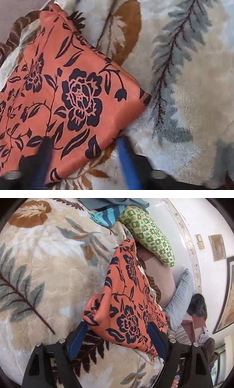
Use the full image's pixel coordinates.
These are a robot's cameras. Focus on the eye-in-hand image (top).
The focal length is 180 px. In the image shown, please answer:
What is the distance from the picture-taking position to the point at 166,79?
0.590 feet

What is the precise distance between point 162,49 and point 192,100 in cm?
7.3

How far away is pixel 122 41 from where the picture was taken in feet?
0.801

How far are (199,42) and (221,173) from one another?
0.129 meters

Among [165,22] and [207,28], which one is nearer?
[207,28]

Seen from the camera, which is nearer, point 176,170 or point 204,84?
point 176,170

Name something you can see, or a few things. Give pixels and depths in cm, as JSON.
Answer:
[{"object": "blanket", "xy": [214, 37], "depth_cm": 16.6}]

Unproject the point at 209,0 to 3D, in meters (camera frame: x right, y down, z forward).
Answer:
(0.118, -0.110, 0.178)

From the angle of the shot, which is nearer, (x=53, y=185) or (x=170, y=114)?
(x=170, y=114)

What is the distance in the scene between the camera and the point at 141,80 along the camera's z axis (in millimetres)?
203

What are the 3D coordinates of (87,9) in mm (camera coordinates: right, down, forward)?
(-51, -159, 310)

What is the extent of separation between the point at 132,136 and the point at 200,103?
7.4 cm

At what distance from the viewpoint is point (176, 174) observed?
137mm

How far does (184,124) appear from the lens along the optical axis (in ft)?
0.490

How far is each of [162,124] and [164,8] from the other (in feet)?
0.496

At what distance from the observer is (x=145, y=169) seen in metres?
0.086

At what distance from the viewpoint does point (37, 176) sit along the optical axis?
0.250 feet

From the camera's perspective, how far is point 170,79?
0.579ft
